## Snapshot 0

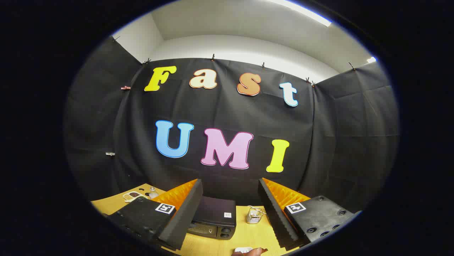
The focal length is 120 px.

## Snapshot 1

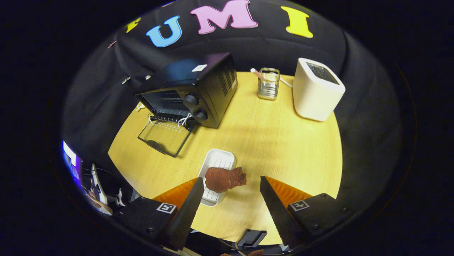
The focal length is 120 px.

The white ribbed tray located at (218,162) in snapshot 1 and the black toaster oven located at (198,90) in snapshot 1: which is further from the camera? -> The white ribbed tray.
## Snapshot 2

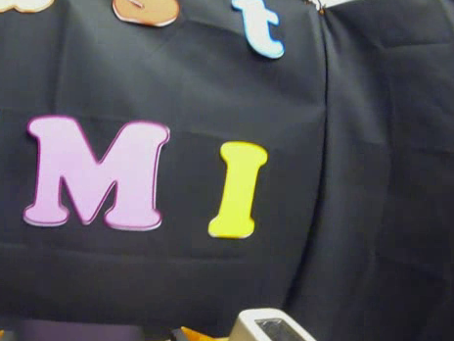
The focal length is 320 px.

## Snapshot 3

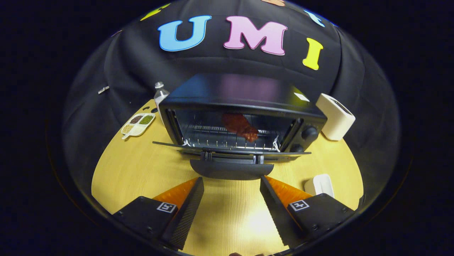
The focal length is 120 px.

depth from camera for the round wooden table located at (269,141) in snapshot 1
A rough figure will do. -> 12 inches.
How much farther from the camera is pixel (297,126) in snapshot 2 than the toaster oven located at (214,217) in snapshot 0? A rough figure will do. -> 30 inches.
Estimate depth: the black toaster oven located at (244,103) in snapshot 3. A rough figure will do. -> 7 inches.
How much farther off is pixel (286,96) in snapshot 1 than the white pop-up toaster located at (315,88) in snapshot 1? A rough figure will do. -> 7 inches.
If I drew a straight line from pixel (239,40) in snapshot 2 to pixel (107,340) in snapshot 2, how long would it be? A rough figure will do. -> 40 inches.
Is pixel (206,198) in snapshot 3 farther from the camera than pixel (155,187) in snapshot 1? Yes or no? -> No.
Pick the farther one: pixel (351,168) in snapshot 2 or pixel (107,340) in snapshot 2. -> Pixel (351,168) in snapshot 2.
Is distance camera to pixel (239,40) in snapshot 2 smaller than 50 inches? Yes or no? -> Yes.
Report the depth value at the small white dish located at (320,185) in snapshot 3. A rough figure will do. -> 7 inches.
